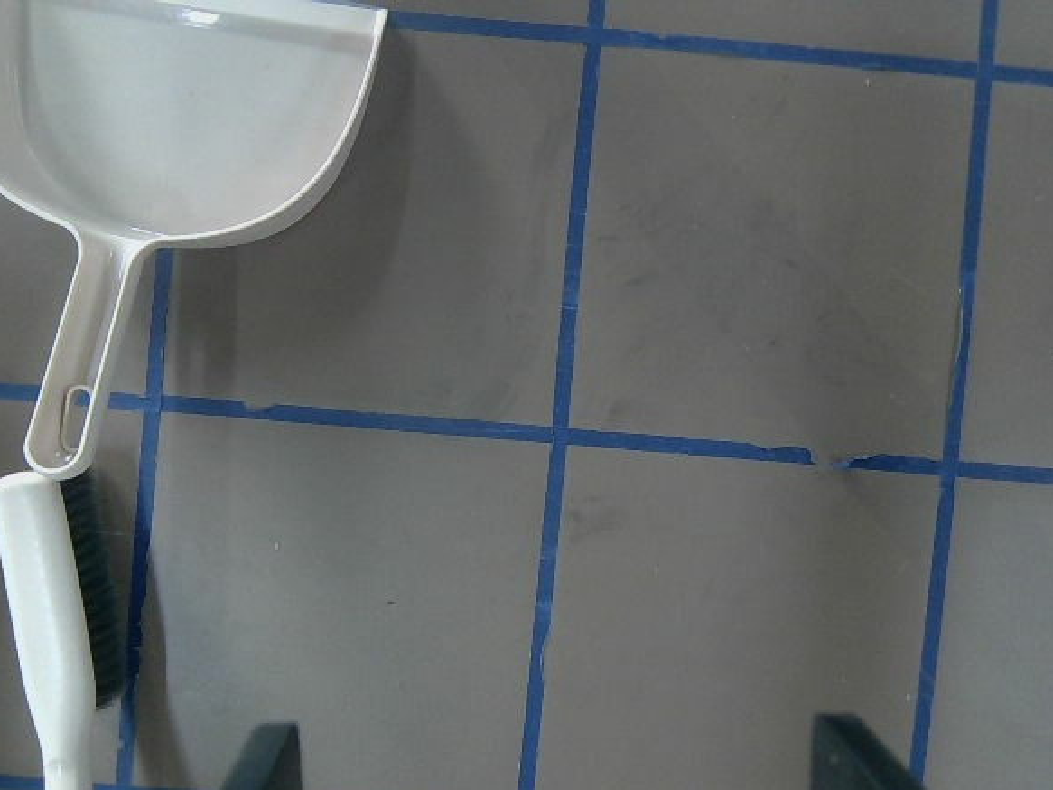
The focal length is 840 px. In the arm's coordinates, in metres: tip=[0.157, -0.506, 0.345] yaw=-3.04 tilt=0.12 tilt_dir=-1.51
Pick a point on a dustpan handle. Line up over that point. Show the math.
Dustpan handle: at (62, 438)
Going straight down, the gripper lands at: (510, 546)
Offset right in the image ≈ -0.240 m
Offset up in the image ≈ 0.069 m
Image right, in the arm's axes = (cos(yaw), sin(yaw)) = (cos(-3.04), sin(-3.04)) = (-0.995, -0.101)
Image up, in the arm's axes = (-sin(yaw), cos(yaw)) = (0.101, -0.995)
Move = offset right × image right + offset up × image up = -0.240 × (-0.995, -0.101) + 0.069 × (0.101, -0.995) = (0.246, -0.044) m
Goal = tip + move = (0.157, -0.506) + (0.246, -0.044) = (0.403, -0.550) m
Length of the move = √(0.246² + (-0.044)²) = 0.250 m
Lined up already (within 0.02 m)? 0.250 ≥ 0.02, so no
